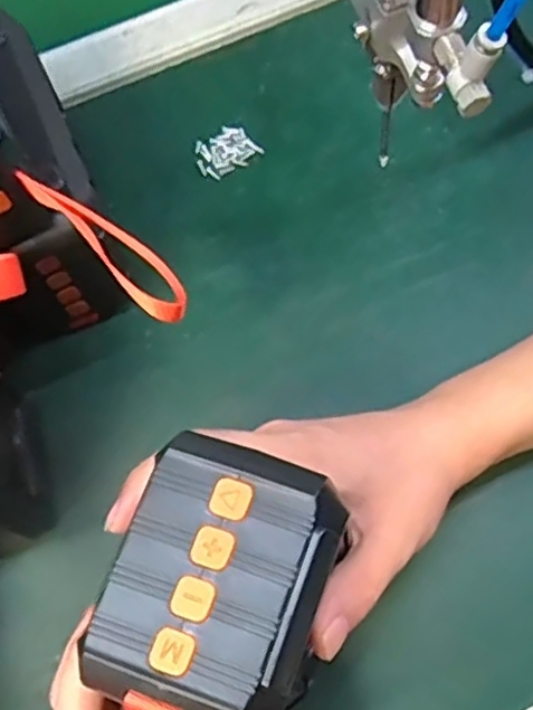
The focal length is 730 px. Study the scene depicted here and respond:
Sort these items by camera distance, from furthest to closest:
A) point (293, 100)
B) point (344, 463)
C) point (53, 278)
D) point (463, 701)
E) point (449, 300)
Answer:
point (293, 100), point (449, 300), point (53, 278), point (463, 701), point (344, 463)

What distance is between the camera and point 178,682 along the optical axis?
0.182 meters

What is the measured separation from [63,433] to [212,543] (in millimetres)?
192

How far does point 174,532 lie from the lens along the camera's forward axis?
19.8 centimetres

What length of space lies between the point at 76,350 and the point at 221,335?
0.247 ft

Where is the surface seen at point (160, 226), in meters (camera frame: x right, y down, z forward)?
(-0.057, -0.069, 0.413)

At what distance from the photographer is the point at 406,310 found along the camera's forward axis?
38.1cm

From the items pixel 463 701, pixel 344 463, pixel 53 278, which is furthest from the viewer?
pixel 53 278

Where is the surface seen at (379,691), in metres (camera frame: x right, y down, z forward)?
(0.051, 0.150, 0.315)

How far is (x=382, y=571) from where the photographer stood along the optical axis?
0.256 metres

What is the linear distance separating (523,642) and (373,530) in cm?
10.7

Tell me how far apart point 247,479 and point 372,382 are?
183 millimetres

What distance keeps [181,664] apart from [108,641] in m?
0.020

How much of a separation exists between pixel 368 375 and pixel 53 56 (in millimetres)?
275

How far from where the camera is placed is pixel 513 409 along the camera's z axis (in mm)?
303

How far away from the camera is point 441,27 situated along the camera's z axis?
21.2 cm

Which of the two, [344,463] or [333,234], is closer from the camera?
[344,463]

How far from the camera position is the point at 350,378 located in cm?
37.3

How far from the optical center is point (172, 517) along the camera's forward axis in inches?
7.88

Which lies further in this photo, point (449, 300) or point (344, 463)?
point (449, 300)

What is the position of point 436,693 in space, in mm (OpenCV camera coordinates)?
(76, 151, 313)

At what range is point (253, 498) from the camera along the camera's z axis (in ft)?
0.653

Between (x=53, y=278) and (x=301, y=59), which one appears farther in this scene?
(x=301, y=59)
